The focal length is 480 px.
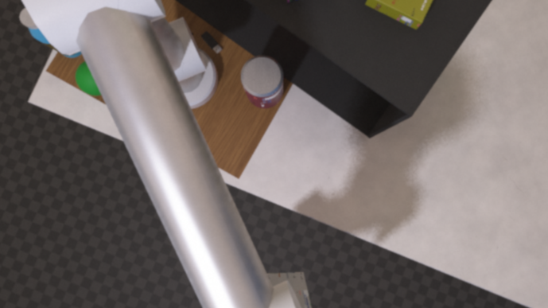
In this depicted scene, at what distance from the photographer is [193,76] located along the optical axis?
0.771 m

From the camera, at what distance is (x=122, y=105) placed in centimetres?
39.0

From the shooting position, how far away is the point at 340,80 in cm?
85.3

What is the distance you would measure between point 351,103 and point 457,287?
117.5cm

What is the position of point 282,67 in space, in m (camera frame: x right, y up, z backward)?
(0.016, 0.156, -0.857)

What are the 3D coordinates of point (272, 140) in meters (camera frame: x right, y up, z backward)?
(-0.003, 0.024, -0.855)

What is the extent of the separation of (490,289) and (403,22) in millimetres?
524

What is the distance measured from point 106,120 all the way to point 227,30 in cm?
26.7

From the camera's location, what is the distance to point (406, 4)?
55.3 cm

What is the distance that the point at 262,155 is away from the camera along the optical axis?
0.854 m

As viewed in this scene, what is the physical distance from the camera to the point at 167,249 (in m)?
1.752

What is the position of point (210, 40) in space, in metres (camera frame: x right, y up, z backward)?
(-0.114, 0.202, -0.858)

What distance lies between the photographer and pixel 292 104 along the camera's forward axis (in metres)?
0.859

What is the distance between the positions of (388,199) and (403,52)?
34.1 cm

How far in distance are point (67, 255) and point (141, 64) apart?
1.566 metres

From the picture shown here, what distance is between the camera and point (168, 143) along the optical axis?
1.283ft

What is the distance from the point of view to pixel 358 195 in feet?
2.777
